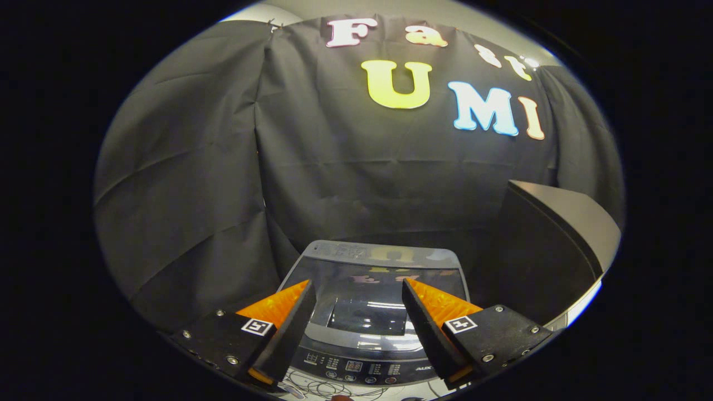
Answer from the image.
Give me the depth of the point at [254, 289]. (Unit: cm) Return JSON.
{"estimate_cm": 66.5}

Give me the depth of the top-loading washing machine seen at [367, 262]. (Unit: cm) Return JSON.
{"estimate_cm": 38.8}

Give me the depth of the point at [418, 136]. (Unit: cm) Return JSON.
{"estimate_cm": 71.5}

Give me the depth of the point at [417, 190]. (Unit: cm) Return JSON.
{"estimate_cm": 80.7}

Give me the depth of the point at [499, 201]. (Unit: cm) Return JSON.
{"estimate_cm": 75.7}

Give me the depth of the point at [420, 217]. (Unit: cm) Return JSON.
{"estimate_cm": 85.6}

